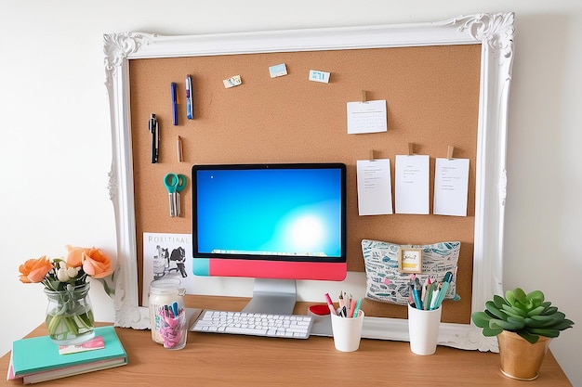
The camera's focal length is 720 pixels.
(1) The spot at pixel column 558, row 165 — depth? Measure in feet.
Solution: Roughly 7.0 ft
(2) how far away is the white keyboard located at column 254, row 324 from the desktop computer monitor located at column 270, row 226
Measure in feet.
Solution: Roughly 1.0 ft
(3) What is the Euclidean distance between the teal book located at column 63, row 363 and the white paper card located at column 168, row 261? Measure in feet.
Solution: Roughly 1.6 ft
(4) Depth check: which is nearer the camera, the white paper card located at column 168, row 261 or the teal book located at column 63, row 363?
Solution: The teal book
